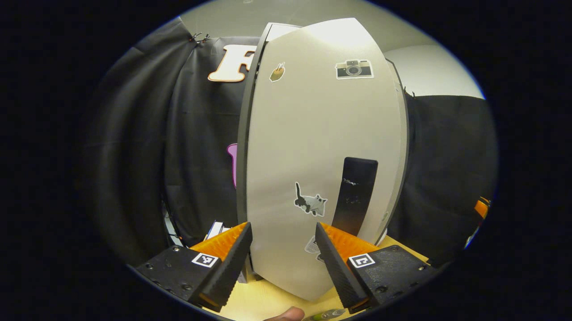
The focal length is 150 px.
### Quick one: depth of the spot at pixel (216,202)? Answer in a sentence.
The spot at pixel (216,202) sits 63.8 centimetres from the camera.

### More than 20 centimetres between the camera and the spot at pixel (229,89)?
yep

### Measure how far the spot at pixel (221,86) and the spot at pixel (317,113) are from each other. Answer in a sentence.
The direct distance between the spot at pixel (221,86) and the spot at pixel (317,113) works out to 60.8 centimetres.

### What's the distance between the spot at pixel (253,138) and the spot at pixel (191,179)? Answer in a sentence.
The distance from the spot at pixel (253,138) to the spot at pixel (191,179) is 52.2 centimetres.

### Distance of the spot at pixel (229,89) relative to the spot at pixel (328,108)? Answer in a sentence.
The real-world distance between the spot at pixel (328,108) and the spot at pixel (229,89) is approximately 59.6 centimetres.

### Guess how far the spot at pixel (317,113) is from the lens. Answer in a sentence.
The spot at pixel (317,113) lies at roughly 17.3 centimetres from the camera.

